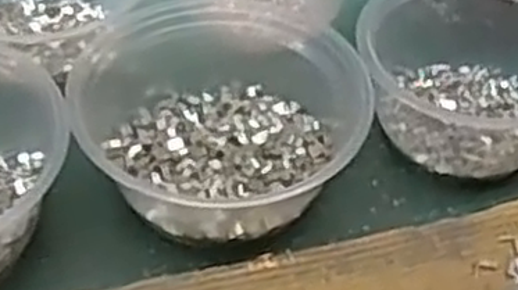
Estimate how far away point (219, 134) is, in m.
0.434
